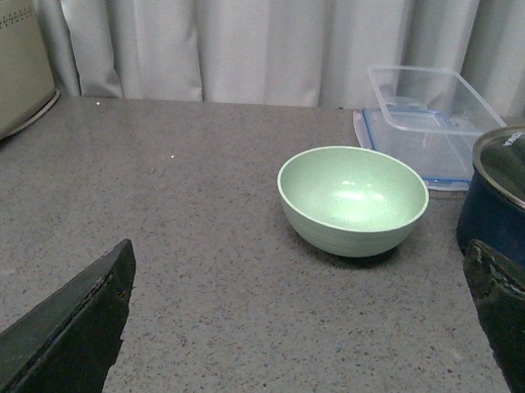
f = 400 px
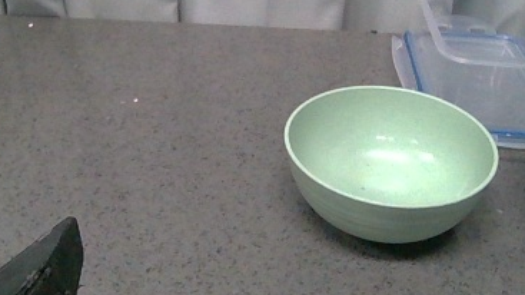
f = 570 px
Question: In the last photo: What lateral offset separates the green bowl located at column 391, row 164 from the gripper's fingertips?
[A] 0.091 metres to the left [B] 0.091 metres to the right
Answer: [B]

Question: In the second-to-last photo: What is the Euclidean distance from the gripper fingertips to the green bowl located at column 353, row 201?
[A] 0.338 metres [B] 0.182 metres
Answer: [A]

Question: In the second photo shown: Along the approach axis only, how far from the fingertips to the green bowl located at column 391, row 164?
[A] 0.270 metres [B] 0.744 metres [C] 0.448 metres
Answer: [A]

